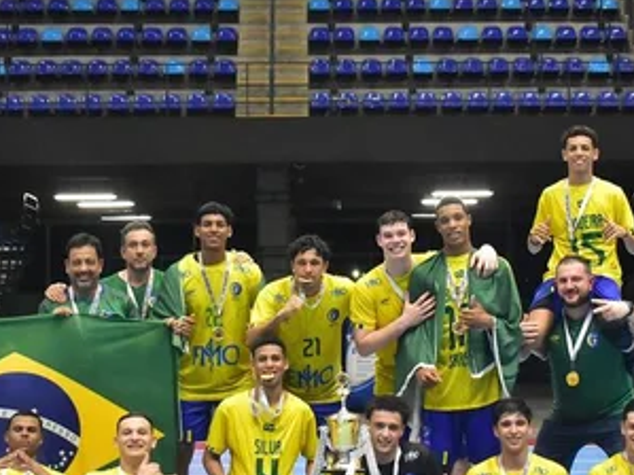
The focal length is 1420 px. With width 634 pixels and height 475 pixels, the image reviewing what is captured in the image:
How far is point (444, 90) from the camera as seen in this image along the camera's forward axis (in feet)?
81.2

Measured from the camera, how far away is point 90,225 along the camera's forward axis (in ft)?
92.7

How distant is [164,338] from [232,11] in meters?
20.6

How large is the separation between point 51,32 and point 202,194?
14.1 ft

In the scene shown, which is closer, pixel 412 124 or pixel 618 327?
pixel 618 327

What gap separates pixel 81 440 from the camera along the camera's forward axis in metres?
7.87

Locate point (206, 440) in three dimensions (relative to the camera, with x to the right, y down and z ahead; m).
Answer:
(-0.64, 1.17, 8.22)

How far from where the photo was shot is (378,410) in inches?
270

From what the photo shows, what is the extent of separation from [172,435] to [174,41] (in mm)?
19353

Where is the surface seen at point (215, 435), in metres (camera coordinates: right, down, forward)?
(-0.54, 1.06, 7.56)

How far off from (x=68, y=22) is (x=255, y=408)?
21.2m

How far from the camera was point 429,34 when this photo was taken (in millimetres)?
26468

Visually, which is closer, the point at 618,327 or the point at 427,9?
the point at 618,327

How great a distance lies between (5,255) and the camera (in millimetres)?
22682

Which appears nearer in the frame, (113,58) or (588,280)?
(588,280)

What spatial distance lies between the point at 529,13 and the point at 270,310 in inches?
807

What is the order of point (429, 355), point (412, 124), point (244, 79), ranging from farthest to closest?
point (244, 79)
point (412, 124)
point (429, 355)

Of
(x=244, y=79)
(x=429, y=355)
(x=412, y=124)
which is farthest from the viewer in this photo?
(x=244, y=79)

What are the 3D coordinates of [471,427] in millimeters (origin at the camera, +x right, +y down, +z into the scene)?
(851, 1043, 7741)

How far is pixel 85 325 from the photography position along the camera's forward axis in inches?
315

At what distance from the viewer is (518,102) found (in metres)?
23.8

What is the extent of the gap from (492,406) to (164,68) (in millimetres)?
18653

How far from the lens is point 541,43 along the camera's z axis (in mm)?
26231
